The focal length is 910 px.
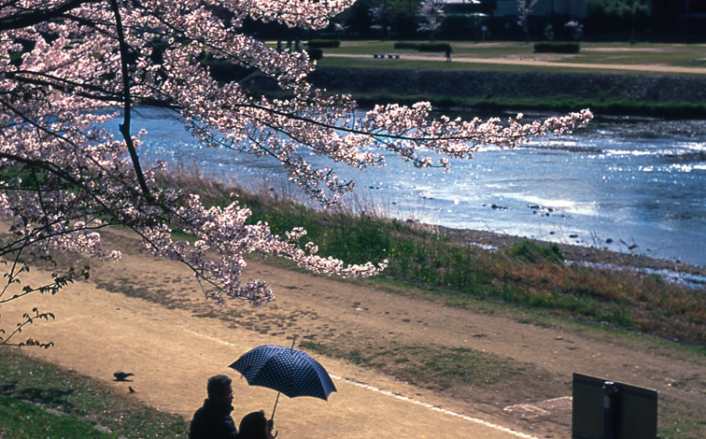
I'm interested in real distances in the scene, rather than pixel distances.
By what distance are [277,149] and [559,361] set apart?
5.43m

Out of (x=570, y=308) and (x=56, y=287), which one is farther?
(x=570, y=308)

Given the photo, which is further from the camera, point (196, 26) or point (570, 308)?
point (570, 308)

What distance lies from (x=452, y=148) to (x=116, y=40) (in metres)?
4.52

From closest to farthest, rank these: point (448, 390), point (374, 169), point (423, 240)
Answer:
point (448, 390)
point (423, 240)
point (374, 169)

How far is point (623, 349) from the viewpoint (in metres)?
12.4

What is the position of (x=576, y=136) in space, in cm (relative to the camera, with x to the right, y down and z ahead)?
(1112, -411, 4586)

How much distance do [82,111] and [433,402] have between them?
620 centimetres

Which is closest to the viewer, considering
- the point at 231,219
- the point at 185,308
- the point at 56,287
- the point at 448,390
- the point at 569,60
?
the point at 56,287

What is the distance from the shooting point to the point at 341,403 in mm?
9951

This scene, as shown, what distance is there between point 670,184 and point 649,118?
18.3m

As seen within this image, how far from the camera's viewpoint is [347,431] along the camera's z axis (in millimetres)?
9109

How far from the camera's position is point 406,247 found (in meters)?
18.2

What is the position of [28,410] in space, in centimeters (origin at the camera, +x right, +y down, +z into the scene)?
(-328, 193, 913)

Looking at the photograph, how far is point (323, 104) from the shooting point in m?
7.87

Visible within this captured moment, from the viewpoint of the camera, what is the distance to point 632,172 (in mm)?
35531

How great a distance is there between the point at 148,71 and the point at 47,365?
4497 millimetres

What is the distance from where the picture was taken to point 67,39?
11.8m

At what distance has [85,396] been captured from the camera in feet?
32.5

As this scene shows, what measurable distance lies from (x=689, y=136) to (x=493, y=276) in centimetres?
3099

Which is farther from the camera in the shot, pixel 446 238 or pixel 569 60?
pixel 569 60

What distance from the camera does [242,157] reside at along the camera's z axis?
3672 centimetres

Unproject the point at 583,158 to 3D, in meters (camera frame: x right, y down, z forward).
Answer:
(9.73, -2.59, 39.00)
